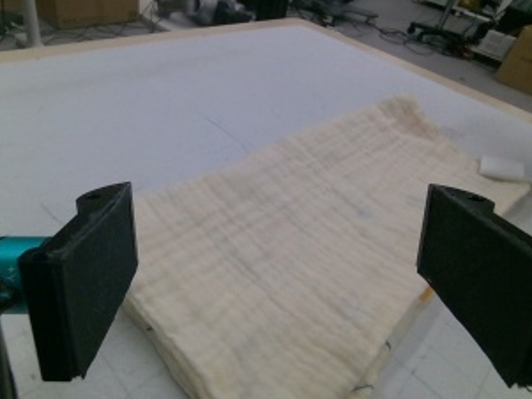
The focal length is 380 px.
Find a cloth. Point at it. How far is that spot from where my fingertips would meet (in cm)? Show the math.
Where the fingertips would meet: at (275, 208), depth ≈ 11.2 cm
Cloth: at (308, 248), depth ≈ 21.6 cm
Forward = object depth - fingertip depth = 21.6 - 11.2 = 10.4 cm
Right of the fingertips ≈ 2.8 cm
Down from the fingertips ≈ 2.9 cm
Straight-line distance = sqrt(forward^2 + right^2 + down^2) = sqrt(10.4^2 + 2.8^2 + 2.9^2) = 11.2 cm
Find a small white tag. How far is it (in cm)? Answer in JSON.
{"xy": [502, 166], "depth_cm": 30.1}
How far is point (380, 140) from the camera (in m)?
0.32
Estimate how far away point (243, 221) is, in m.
0.22
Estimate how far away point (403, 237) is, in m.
0.24
